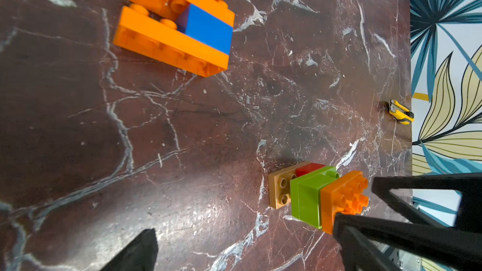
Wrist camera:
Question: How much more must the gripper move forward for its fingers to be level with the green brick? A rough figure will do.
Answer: 7 centimeters

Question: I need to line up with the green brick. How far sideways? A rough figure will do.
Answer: 5 centimeters right

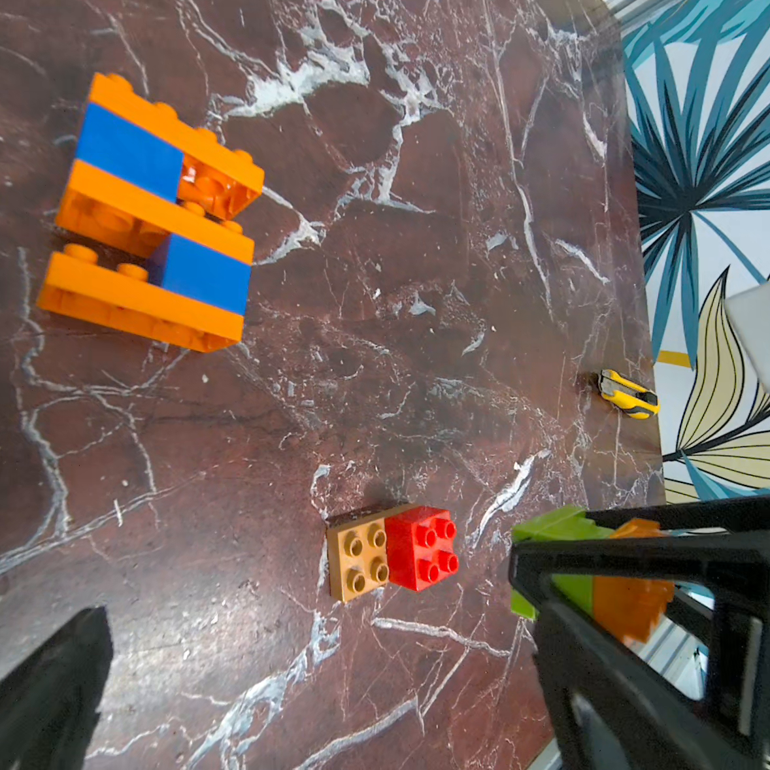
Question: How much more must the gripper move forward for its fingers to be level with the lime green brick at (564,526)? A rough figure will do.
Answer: 8 centimeters

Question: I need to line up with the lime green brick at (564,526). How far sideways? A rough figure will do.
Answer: 10 centimeters right

